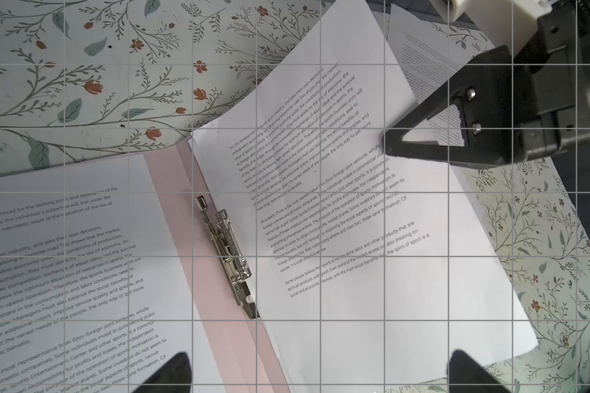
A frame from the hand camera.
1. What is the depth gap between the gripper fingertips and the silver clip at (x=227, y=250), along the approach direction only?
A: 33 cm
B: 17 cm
B: 17 cm
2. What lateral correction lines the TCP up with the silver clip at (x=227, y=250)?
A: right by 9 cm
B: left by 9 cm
B: left by 9 cm
